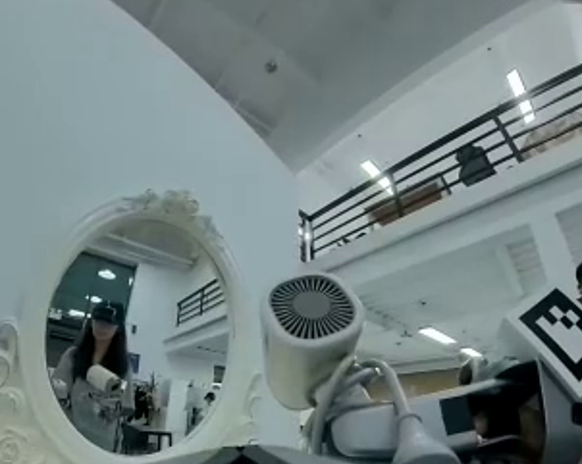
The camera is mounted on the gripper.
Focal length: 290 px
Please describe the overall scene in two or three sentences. The photo shows a bright indoor space with white walls, a high ceiling and an upper level bordered by a dark railing. An ornate oval mirror on the left reflects a person with long dark hair wearing a dark cap. In the foreground, there is a pale device with a round, dark vented end, alongside cables and a black-and-white patterned marker.
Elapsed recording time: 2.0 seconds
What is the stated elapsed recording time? The stated elapsed recording time is 2.0 seconds.
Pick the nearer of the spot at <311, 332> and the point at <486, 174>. spot at <311, 332>
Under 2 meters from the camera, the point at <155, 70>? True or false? true
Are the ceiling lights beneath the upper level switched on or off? Switched on
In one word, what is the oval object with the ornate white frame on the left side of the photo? Mirror
